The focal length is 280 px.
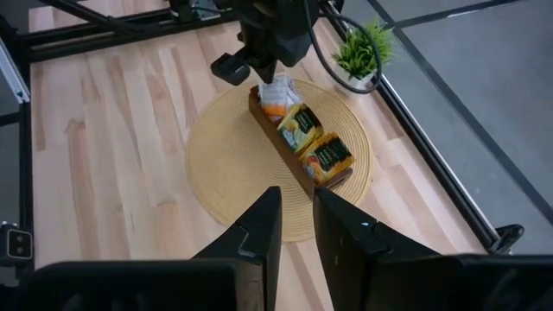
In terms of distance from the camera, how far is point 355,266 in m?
0.07

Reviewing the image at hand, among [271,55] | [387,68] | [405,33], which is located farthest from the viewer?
[405,33]

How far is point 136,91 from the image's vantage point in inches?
24.01

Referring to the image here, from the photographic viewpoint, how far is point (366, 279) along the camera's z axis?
0.215 feet

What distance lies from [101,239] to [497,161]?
1931 mm

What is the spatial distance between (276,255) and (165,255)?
444mm

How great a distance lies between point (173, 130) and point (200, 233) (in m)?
0.22

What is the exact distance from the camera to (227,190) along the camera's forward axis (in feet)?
1.71

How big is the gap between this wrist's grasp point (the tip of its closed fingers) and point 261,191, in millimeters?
420

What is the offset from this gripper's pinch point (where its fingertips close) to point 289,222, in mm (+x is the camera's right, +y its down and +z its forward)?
(15, 105, 392)

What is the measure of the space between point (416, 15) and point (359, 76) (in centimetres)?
203.2

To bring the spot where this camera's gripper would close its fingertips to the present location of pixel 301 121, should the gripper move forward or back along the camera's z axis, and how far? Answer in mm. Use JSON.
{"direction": "forward", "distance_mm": 392}

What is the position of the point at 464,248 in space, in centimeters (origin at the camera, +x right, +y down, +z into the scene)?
(34.1, 17.3, 50.2)

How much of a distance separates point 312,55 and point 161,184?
462mm

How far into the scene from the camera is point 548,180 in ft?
5.12

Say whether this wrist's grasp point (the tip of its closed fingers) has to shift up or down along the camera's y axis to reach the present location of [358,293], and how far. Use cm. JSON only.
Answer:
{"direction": "down", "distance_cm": 1.7}

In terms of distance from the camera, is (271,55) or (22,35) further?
(22,35)

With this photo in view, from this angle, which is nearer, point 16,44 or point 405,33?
point 16,44

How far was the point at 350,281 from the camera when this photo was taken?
7.5cm

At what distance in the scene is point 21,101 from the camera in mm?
574

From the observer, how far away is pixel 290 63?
402mm

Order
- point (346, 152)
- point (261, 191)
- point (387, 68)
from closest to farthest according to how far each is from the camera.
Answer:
point (346, 152) → point (261, 191) → point (387, 68)

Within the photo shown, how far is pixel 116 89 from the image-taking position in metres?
0.61

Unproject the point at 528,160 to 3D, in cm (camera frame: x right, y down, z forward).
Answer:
(147.2, 4.4, 161.7)

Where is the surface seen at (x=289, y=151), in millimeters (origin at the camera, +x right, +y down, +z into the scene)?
(25, -2, 520)

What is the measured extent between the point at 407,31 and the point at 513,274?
2406mm

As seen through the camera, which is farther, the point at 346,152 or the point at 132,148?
the point at 132,148
